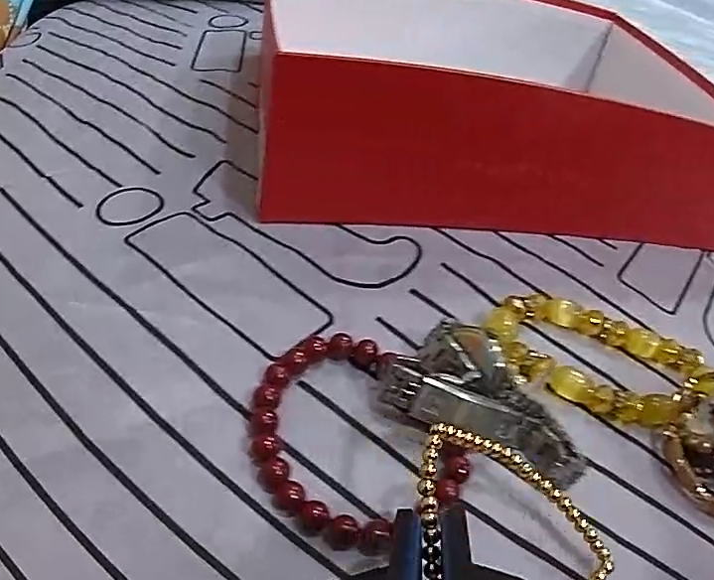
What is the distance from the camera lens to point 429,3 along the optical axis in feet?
1.122

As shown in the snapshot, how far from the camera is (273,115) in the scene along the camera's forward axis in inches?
7.58

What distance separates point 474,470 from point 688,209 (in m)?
0.168

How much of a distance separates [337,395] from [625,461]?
89 mm

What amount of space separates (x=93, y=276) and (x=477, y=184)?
0.457 ft

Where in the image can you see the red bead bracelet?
[310, 459]

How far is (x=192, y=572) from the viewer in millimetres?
125

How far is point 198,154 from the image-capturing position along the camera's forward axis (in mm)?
253

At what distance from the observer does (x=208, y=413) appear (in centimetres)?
15.9

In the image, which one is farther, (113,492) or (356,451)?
(356,451)

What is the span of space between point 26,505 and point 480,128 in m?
0.181

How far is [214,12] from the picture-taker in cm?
39.9

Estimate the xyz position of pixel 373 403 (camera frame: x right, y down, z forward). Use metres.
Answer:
(0.005, 0.032, 0.170)

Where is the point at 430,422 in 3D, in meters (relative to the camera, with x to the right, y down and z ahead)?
(0.019, 0.035, 0.158)

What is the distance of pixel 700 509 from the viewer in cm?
15.4

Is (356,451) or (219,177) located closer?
(356,451)

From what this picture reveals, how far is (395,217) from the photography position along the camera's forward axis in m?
0.229

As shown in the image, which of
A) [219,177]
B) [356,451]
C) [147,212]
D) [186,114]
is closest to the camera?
[356,451]
